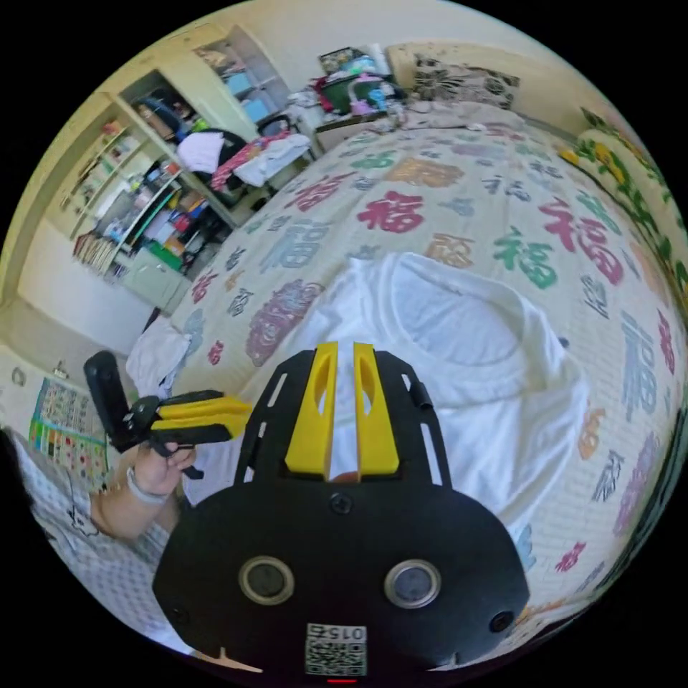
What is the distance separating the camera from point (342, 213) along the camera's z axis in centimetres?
29.0

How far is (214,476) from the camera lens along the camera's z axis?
0.675 feet

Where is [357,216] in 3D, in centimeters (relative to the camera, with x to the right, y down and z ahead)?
(2.2, -20.4, 27.2)

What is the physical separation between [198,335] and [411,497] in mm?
406

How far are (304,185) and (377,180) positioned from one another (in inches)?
9.18

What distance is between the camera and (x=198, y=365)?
11.41 inches

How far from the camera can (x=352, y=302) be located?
217 millimetres

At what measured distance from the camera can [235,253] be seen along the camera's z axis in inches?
15.11

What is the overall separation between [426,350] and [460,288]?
75mm

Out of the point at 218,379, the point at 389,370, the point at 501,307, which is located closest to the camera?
the point at 389,370

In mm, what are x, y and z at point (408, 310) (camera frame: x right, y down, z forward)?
(64, -38, 190)

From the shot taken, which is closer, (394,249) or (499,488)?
(499,488)

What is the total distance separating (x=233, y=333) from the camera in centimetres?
27.8

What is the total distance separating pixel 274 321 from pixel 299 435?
20.9 cm

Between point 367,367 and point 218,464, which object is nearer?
point 367,367

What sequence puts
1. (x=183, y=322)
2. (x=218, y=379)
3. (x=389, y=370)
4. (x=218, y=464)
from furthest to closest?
1. (x=183, y=322)
2. (x=218, y=379)
3. (x=218, y=464)
4. (x=389, y=370)

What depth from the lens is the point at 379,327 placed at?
7.68 inches

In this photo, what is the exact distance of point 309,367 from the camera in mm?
97

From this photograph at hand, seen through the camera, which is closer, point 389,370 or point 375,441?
point 375,441

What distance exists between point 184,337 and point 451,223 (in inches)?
19.38

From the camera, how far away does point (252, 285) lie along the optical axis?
30.2 centimetres

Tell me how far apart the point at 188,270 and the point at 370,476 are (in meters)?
2.142

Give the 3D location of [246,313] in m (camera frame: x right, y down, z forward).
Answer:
(-0.148, -0.054, 0.282)
